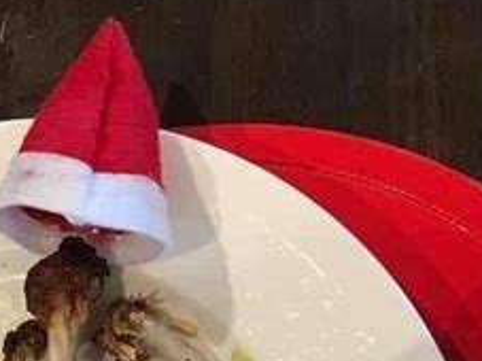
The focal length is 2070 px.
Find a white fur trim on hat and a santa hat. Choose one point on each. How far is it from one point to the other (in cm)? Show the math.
White fur trim on hat: pixel (81, 207), depth ~ 59.9 cm
Santa hat: pixel (90, 160), depth ~ 60.2 cm
Difference in the image plane ~ 1.4 cm
Depth difference = 60.2 - 59.9 = 0.3 cm
Straight-line distance = sqrt(difference in the image plane**2 + depth difference**2) = sqrt(1.4**2 + 0.3**2) = 1.4 cm
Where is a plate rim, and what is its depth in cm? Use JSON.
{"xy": [412, 317], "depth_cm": 60.2}
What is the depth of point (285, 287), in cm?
61.8
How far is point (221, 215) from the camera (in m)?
0.63
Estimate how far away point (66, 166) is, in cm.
60.0
